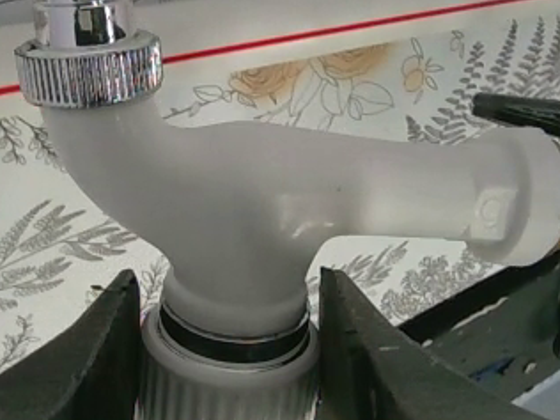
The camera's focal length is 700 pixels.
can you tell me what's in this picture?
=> a whitish plastic pipe fitting with a shiny ribbed ring at one end sits between two dark gripper fingers, in front of a surface printed with flowers and leaves.
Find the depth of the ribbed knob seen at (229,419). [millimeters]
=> 120 millimeters.
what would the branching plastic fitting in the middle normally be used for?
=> it looks like a plumbing part, normally used to carry water between connected pipes.
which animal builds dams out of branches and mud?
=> beavers build dams out of branches and mud.
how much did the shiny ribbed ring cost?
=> i can't tell what it cost just from the photo.
